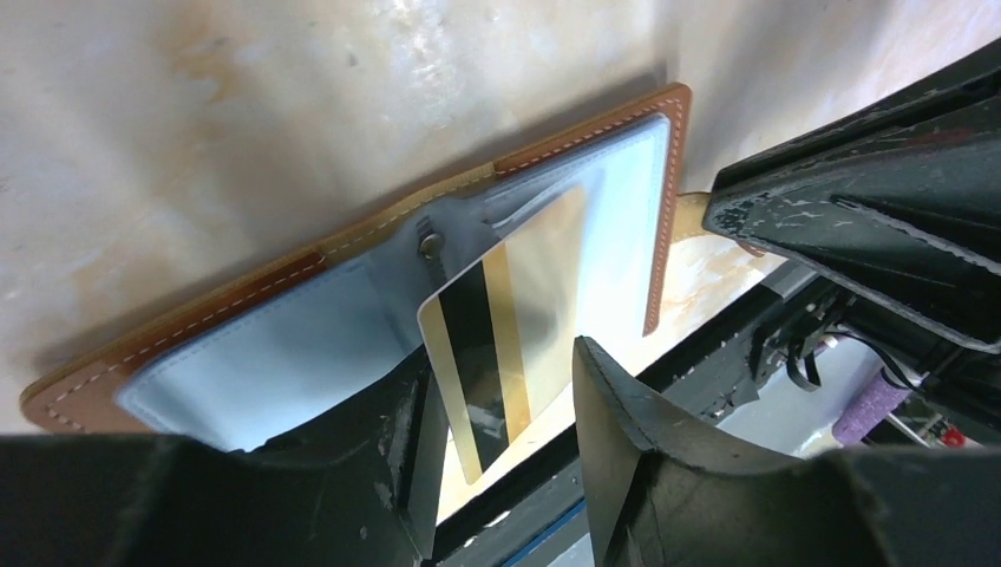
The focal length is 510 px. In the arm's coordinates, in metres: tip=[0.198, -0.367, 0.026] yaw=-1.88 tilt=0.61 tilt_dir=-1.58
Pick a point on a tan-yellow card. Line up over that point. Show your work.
Tan-yellow card: pixel (511, 337)
Spot straight below the gripper: (509, 349)
Error right in the image ≈ -0.003 m
Error up in the image ≈ 0.013 m
Image right, in the arm's axes = (cos(yaw), sin(yaw)) = (cos(-1.88), sin(-1.88)) = (-0.304, -0.953)
Image up, in the arm's axes = (-sin(yaw), cos(yaw)) = (0.953, -0.304)
Move = error right × image right + error up × image up = -0.003 × (-0.304, -0.953) + 0.013 × (0.953, -0.304) = (0.013, -0.001) m
Target = tip + move = (0.198, -0.367) + (0.013, -0.001) = (0.211, -0.368) m
Distance to move = √(0.013² + (-0.001)²) = 0.013 m
Lined up to begin with (within 0.02 m)? 0.013 < 0.02, so yes
